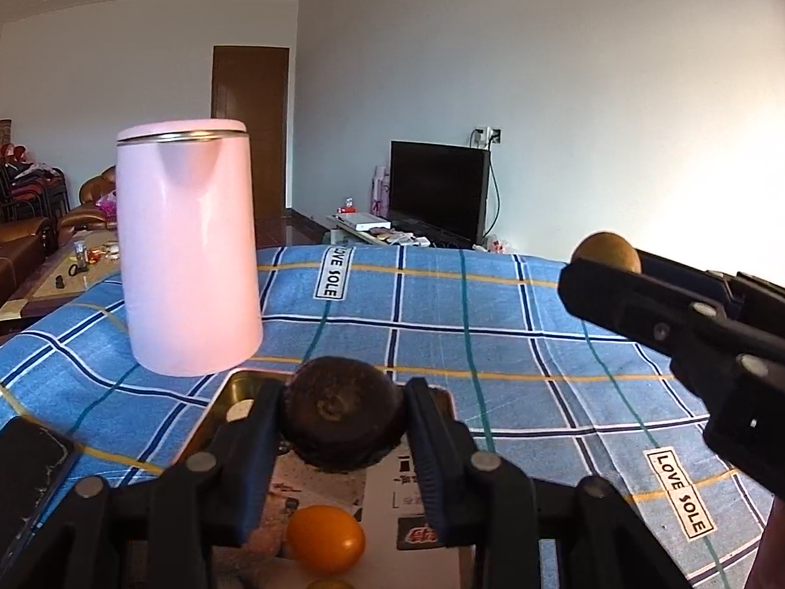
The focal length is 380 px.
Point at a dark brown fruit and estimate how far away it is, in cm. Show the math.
Location: (345, 413)
Opposite edges: (283, 410), (406, 420)
Size in the image = sqrt((406 - 283)**2 + (420 - 410)**2) = 123 px
Real size ~ 3.5 cm
Depth = focal length * real size / size in the image = 380 * 3.5 / 123 = 10.8 cm
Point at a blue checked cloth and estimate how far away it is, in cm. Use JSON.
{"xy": [568, 399], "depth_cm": 29.0}
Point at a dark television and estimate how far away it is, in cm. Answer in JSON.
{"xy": [436, 184], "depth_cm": 184.6}
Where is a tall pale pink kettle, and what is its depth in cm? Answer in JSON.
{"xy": [185, 197], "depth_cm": 26.7}
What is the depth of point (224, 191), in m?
0.289
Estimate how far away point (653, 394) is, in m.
0.286
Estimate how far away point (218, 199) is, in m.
0.286
